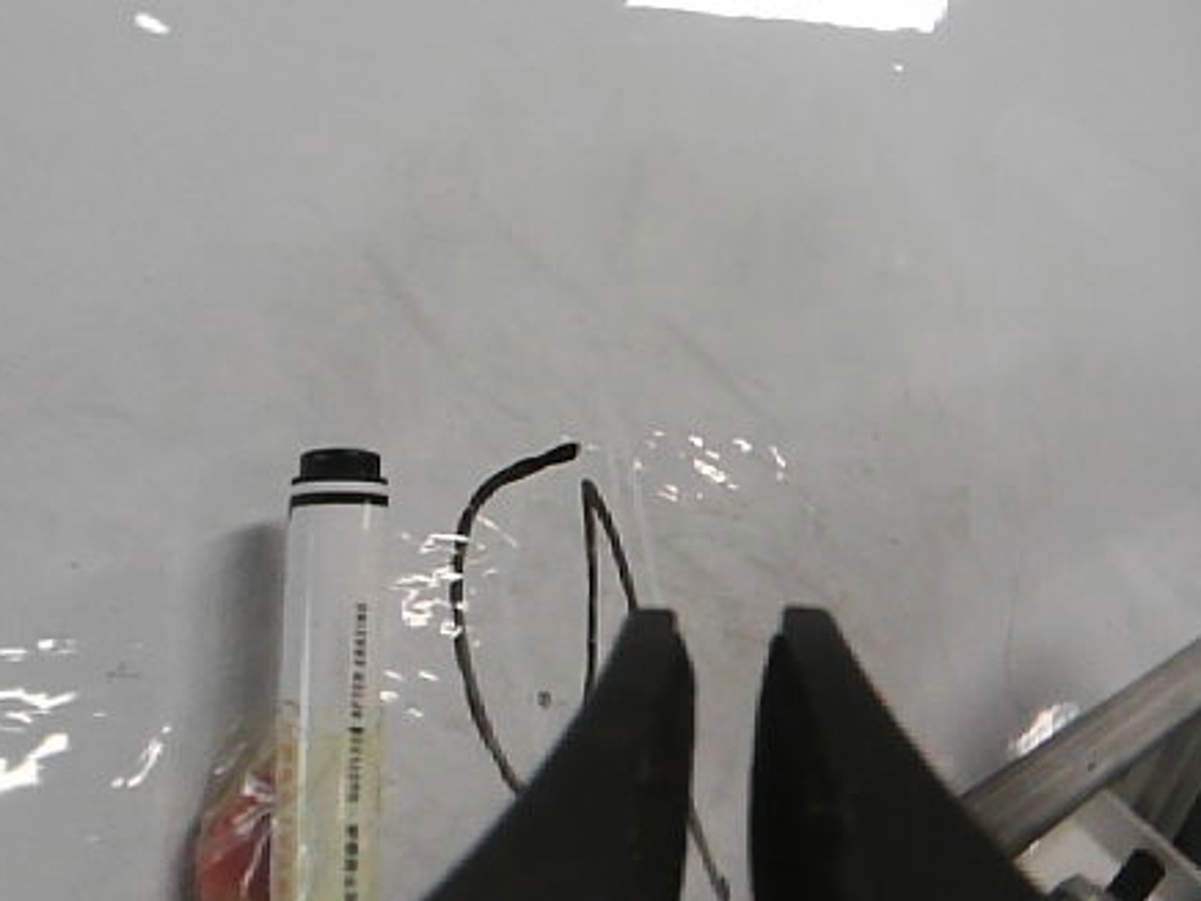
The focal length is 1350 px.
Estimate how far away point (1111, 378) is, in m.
0.47
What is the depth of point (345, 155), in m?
0.26
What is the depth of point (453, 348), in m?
0.27
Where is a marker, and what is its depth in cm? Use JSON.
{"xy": [326, 726], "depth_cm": 21.1}
